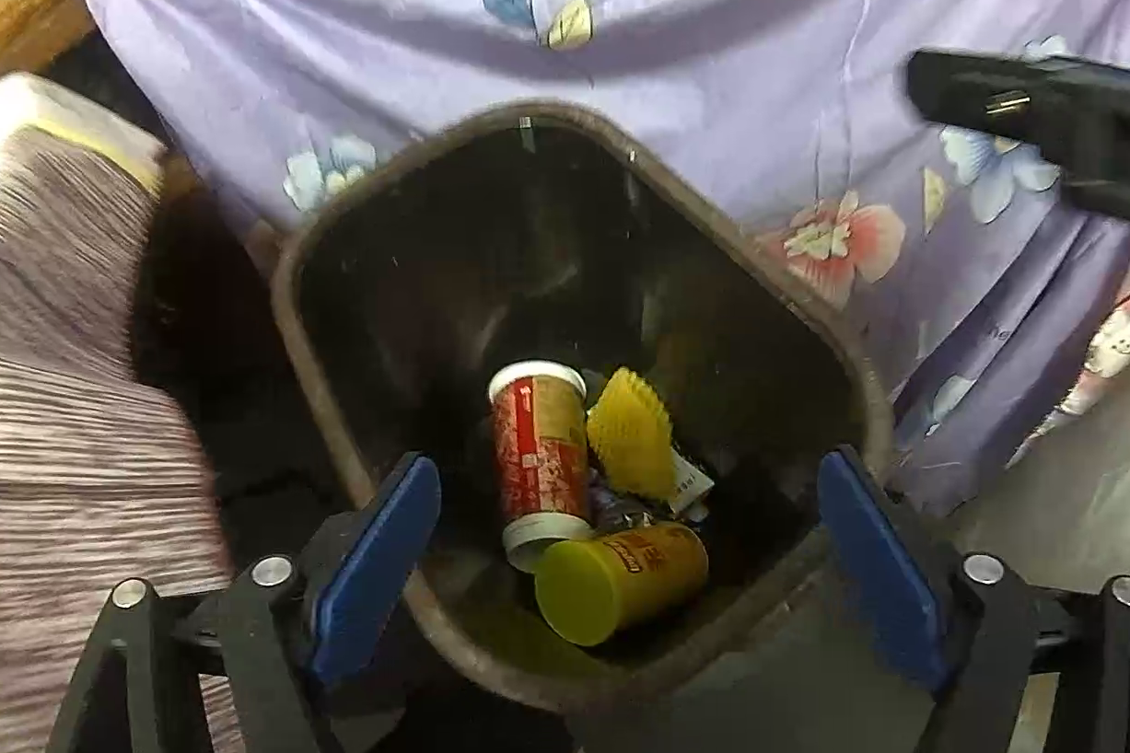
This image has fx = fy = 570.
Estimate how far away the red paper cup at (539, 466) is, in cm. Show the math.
True span: about 7.1 cm
Opposite edges: (497, 471), (589, 462)
Apparent span = sqrt((589 - 497)^2 + (471 - 462)^2) = 92 px
Depth = focal length * true span / apparent span = 570 * 7.1 / 92 = 44.0 cm
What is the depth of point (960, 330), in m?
0.410
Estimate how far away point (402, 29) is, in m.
0.361
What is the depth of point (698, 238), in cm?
28.3
